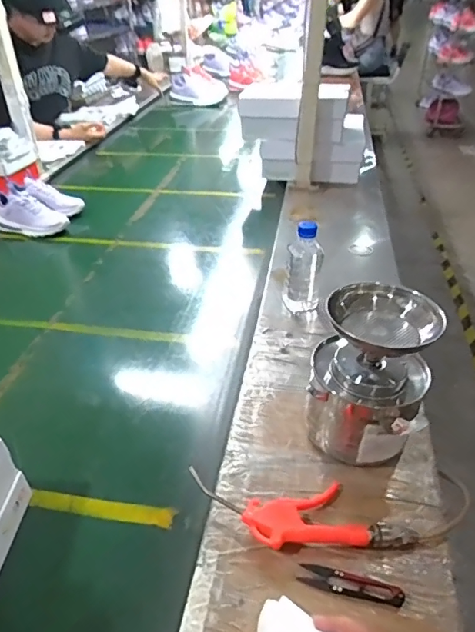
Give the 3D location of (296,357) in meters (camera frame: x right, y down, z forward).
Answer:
(0.097, 0.070, 0.782)

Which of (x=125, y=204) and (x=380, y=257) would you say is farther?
(x=125, y=204)

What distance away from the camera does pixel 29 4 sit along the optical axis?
67.49 inches

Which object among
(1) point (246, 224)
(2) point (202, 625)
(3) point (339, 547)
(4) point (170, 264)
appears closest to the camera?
(2) point (202, 625)

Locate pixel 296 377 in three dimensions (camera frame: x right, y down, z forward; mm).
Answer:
(93, 99, 738)

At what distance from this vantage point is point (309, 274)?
86.8cm

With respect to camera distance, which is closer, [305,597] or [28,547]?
[305,597]

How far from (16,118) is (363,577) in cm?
156.9

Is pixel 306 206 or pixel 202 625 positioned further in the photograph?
pixel 306 206

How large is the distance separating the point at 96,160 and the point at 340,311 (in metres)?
1.693

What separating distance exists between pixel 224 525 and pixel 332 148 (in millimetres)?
1231

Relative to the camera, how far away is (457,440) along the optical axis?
1528mm

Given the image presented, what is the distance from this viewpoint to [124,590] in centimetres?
48.2

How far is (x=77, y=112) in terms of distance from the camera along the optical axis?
2.363m

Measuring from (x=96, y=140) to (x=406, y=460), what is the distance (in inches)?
72.57

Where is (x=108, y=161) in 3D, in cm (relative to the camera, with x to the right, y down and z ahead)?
(-54.7, -64.8, 198.7)

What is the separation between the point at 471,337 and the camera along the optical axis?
2.116m

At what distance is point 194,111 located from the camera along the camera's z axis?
2579 millimetres

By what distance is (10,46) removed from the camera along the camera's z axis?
1.366 metres

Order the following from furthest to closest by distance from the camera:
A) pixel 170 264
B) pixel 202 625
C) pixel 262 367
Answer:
1. pixel 170 264
2. pixel 262 367
3. pixel 202 625

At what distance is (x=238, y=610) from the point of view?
1.470 ft

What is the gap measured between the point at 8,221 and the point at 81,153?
2.433ft
